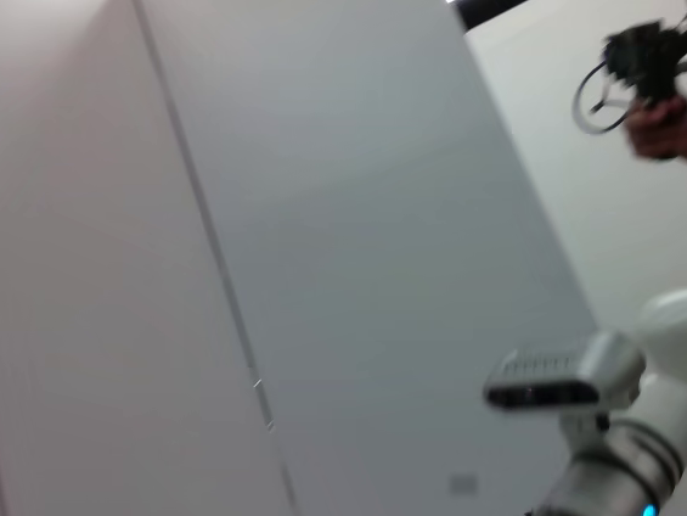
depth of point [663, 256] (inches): 71.3
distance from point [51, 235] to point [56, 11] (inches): 13.1
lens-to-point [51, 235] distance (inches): 30.5
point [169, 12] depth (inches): 41.4
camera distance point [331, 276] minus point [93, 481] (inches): 9.4
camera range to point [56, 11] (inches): 37.0
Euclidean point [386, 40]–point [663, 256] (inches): 45.5
